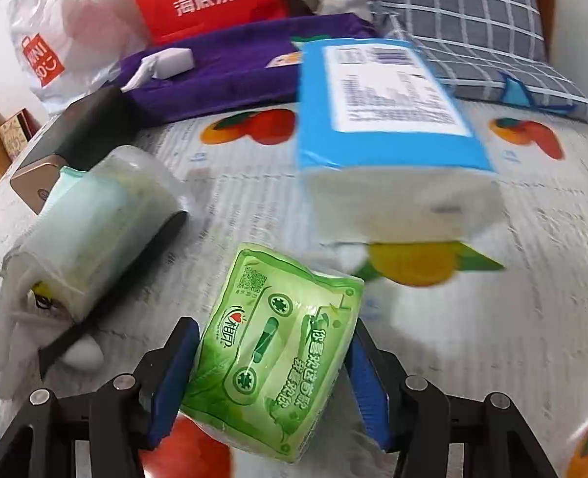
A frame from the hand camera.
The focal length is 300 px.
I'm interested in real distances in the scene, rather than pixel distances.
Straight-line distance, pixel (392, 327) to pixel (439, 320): 1in.
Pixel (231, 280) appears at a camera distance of 4in.
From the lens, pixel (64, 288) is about 5in away.
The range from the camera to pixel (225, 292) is 4in.
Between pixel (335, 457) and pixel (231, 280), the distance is 3in.
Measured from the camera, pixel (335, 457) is 4in away.
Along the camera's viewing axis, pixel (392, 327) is 5in out.
